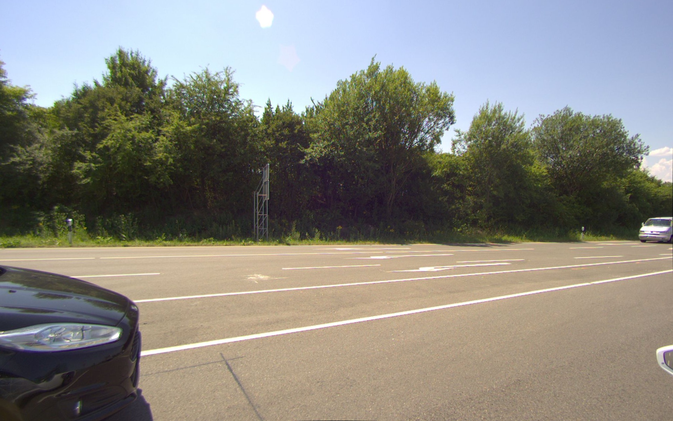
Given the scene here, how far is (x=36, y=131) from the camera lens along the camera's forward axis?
20361mm

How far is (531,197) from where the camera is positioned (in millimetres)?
32249

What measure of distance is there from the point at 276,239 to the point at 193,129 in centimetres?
779

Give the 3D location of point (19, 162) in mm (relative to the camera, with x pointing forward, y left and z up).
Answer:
(18025, 16719, 2513)

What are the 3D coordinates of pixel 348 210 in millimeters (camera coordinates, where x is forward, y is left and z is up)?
(26505, -719, 183)

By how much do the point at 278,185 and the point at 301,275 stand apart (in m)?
15.1

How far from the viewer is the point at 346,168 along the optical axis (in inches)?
878

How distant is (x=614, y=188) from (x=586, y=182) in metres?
5.41

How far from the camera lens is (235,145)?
73.9 feet

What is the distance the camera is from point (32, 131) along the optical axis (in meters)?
19.6

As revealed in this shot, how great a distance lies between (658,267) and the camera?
1050 cm

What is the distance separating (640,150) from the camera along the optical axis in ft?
106

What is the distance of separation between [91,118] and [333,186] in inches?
584

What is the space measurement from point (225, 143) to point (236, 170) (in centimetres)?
169

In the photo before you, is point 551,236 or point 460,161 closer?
point 551,236

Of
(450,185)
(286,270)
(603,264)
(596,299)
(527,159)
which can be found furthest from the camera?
(450,185)

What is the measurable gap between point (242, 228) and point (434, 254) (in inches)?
495

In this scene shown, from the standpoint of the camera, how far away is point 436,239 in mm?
21031

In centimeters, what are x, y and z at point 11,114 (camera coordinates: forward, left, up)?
(2104, 2001, 577)

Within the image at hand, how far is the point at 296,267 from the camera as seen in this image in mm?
9394

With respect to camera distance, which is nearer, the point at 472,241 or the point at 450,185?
the point at 472,241

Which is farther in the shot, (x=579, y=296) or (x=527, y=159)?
(x=527, y=159)

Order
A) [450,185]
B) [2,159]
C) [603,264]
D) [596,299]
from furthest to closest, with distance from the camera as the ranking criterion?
[450,185], [2,159], [603,264], [596,299]
